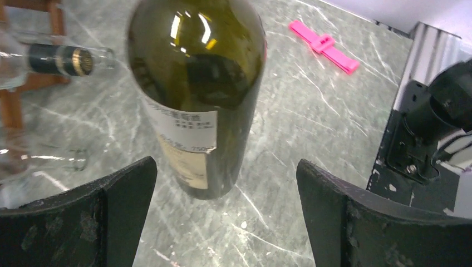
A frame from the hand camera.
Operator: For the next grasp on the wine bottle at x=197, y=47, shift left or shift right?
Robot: left
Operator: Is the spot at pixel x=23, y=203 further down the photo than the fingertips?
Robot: yes
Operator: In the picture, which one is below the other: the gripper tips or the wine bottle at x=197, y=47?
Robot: the gripper tips
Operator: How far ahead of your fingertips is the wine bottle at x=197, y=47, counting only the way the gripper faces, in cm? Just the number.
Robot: 1.6
